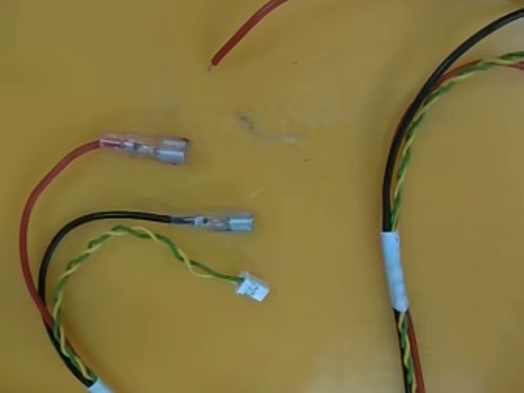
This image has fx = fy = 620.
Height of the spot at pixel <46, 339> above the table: 0 mm.
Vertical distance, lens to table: 152 mm.
